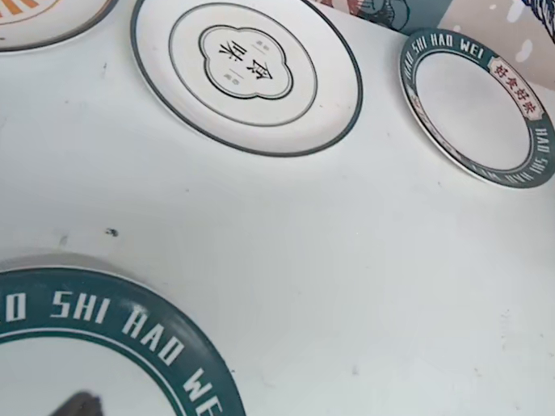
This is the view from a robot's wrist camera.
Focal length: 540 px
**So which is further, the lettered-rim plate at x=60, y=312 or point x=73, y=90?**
Farther: point x=73, y=90

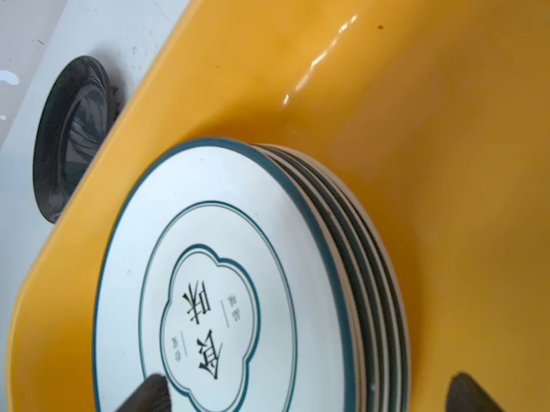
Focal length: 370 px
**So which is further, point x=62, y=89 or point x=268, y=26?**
Farther: point x=62, y=89

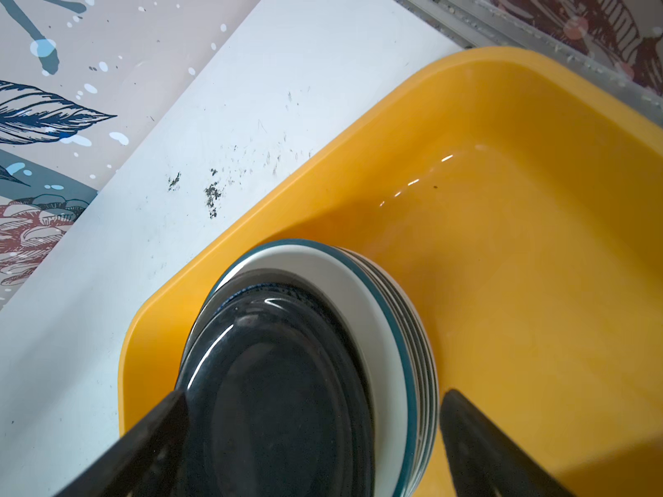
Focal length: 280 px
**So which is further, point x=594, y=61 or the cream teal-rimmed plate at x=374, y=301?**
Farther: point x=594, y=61

